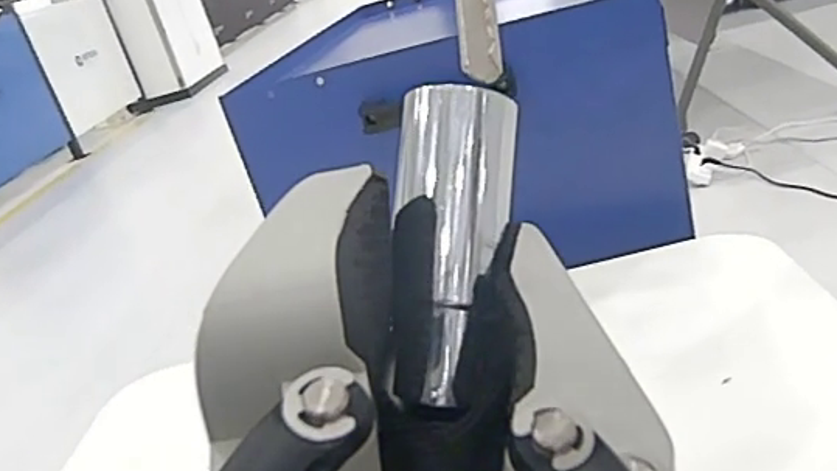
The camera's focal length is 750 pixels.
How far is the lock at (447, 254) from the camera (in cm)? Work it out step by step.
True size ≈ 5.1 cm
Edge pixels: (436, 406), (460, 84)
Apparent size = √((460 - 436)² + (406 - 84)²) = 323 px
Distance from the camera = focal length × true size / apparent size = 750 × 5.1 / 323 = 11.8 cm
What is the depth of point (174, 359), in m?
2.094
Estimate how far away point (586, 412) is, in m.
0.093
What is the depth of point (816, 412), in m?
0.423
